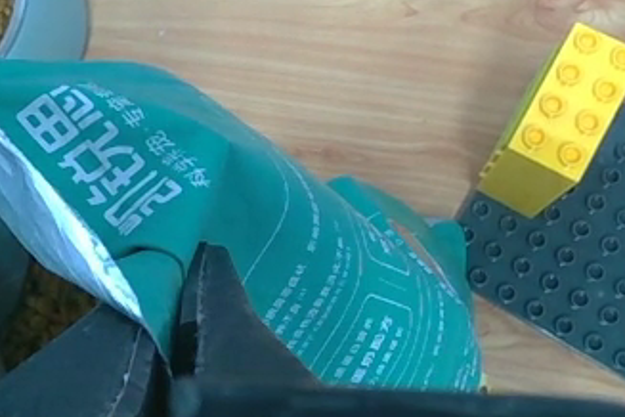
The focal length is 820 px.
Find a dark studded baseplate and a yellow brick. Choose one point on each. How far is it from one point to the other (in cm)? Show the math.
Dark studded baseplate: at (604, 270), depth ≈ 42.0 cm
Yellow brick: at (549, 142), depth ≈ 34.4 cm
Offset across the image ≈ 8.8 cm
Depth offset = 42.0 − 34.4 = 7.6 cm
Total distance = √(offset across the image² + depth offset²) = √(8.8² + 7.6²) = 11.6 cm
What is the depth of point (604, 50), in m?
0.35
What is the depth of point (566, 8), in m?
0.46
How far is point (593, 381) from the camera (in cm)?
42.1
